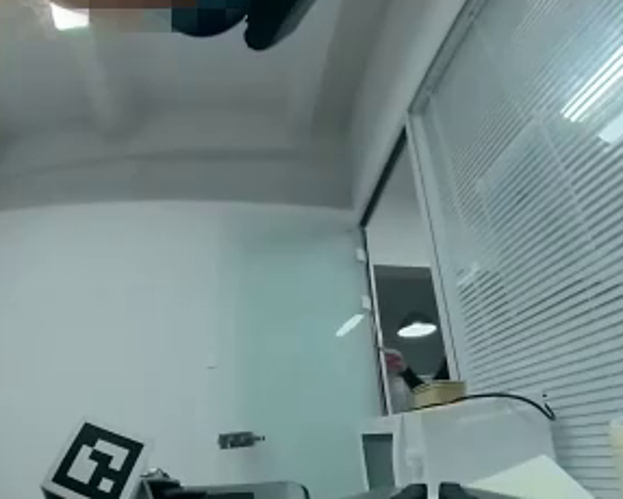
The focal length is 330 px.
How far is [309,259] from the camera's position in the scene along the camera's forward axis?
2.07 metres

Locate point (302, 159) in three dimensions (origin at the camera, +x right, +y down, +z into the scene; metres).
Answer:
(-0.082, -0.688, 2.633)

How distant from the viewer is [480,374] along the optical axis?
0.80m

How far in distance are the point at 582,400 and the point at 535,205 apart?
0.47 meters

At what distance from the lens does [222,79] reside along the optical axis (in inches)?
100.20

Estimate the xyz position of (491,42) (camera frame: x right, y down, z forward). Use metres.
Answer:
(0.519, -0.715, 0.912)

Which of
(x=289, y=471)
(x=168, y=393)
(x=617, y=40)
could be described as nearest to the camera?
(x=617, y=40)

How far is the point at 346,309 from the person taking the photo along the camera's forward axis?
1.91 metres

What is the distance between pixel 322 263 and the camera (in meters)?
2.06

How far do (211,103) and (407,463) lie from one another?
2.89 meters

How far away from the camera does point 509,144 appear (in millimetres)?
788

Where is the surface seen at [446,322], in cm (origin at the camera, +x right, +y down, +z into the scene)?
(43.5, 23.5, 99.8)

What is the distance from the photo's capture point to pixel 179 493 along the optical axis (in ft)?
0.71

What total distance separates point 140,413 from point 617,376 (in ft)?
6.60

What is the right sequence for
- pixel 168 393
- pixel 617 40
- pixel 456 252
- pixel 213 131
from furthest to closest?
pixel 213 131, pixel 168 393, pixel 456 252, pixel 617 40

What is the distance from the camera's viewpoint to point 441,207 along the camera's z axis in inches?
45.24

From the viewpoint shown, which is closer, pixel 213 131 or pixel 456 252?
pixel 456 252

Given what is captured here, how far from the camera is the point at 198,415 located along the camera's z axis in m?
1.61

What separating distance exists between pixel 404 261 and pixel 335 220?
53.4 cm

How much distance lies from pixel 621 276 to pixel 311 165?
236.9 cm

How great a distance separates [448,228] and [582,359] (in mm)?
685

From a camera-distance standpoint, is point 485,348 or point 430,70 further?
point 430,70

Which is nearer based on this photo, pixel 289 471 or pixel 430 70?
pixel 430 70
